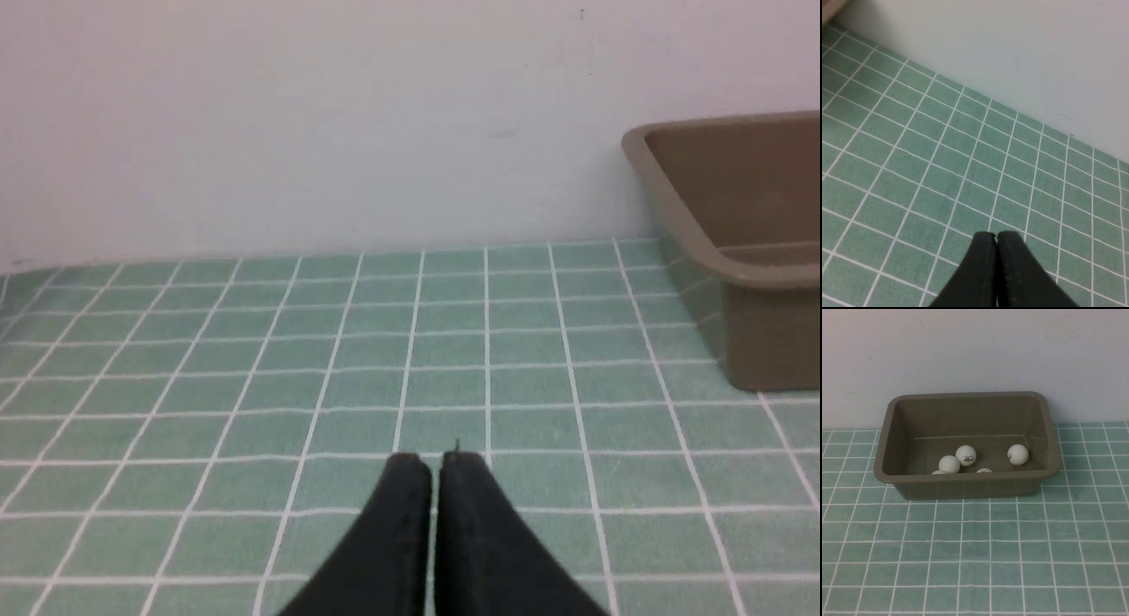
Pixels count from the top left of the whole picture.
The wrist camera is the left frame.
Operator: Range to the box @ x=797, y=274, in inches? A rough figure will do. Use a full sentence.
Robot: The range from the camera to the box @ x=797, y=274 is 16 inches.
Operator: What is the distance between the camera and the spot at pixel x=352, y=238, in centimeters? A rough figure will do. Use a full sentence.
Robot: Along the camera's viewing axis, the spot at pixel x=352, y=238 is 71 centimeters out.
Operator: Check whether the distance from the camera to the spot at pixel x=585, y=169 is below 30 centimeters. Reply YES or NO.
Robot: NO
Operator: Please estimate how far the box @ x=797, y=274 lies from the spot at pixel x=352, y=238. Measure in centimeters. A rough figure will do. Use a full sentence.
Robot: The box @ x=797, y=274 and the spot at pixel x=352, y=238 are 40 centimeters apart.
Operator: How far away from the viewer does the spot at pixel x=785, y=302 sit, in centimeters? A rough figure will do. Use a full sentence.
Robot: The range from the camera to the spot at pixel x=785, y=302 is 44 centimeters.
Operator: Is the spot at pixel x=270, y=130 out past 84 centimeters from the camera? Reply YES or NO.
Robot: NO
